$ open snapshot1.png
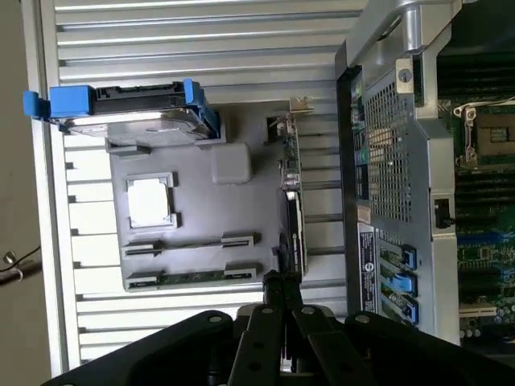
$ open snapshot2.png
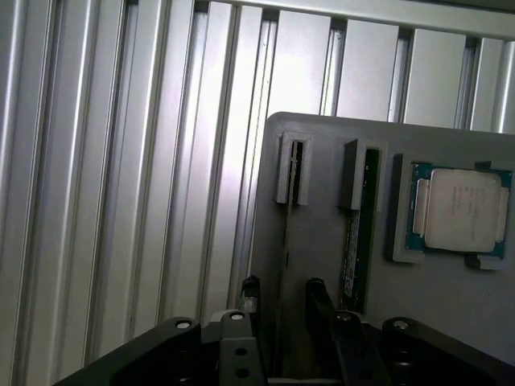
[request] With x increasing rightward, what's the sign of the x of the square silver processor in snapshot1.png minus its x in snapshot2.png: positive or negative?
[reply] negative
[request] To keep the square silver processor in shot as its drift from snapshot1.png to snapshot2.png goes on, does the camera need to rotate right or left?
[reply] right
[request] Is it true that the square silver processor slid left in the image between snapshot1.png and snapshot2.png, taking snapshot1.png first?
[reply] no
